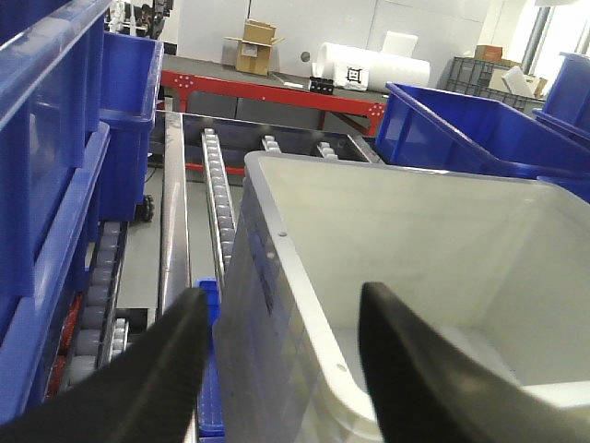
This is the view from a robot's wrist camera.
i need the depth for the spot at pixel (250, 231)
In metres, please. Digits only. -> 0.398
i need the depth for the spot at pixel (371, 300)
In metres, please. Digits only. -> 0.106
i need the depth for the spot at pixel (264, 77)
In metres, please. Digits only. -> 2.654
i need the depth for the spot at pixel (442, 101)
In metres, please. Digits only. -> 1.090
i need the depth for the spot at pixel (404, 389)
In metres, please. Digits only. -> 0.072
i need the depth for the spot at pixel (303, 23)
In metres, please. Digits only. -> 3.000
Distance from camera to the spot at pixel (401, 27): does it exceed 7m? True or false? -> false
The spot at pixel (404, 389) and the spot at pixel (303, 23): distance? In metres, please. Digits only. -> 3.164
